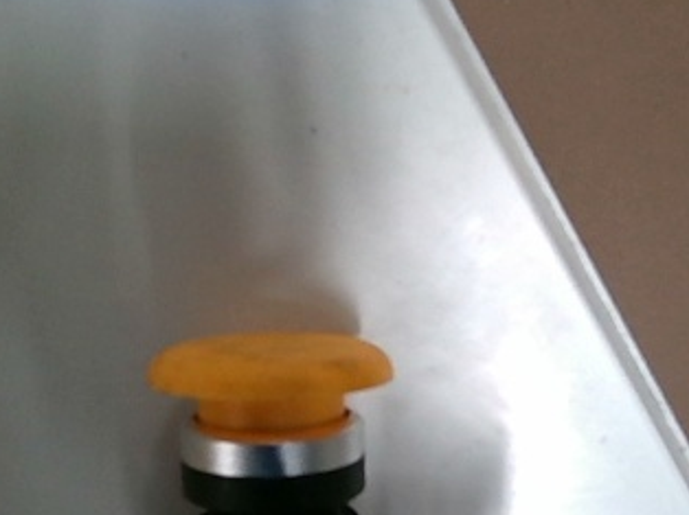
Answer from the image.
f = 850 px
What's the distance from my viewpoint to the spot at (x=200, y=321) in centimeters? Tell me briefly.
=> Around 15.3 cm.
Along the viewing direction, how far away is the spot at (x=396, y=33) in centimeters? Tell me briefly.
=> Maybe 15.2 cm.
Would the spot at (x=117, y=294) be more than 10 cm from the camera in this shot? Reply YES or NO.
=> YES
